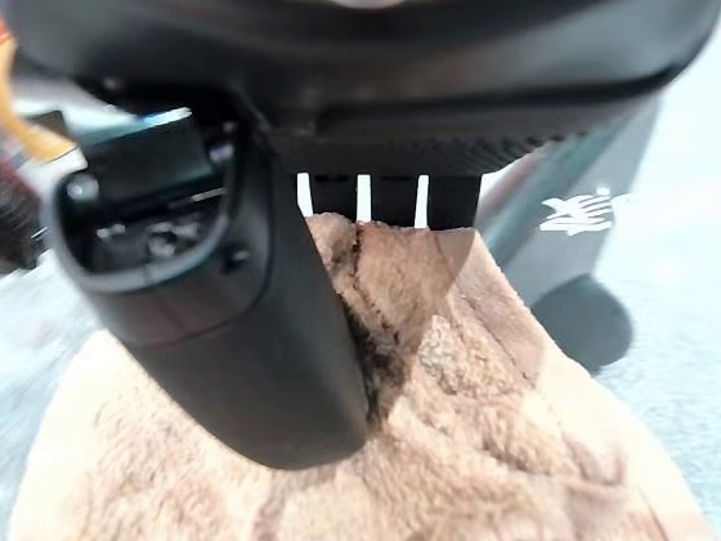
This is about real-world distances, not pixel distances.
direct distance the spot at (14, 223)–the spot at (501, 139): 34.1 centimeters
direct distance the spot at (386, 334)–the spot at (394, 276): 1.7 centimeters
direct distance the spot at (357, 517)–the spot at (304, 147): 9.0 centimeters
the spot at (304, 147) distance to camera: 6.6 centimeters
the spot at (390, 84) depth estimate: 5.3 centimeters
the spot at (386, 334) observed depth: 10.9 centimeters
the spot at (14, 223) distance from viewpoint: 27.3 centimeters
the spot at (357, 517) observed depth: 9.8 centimeters
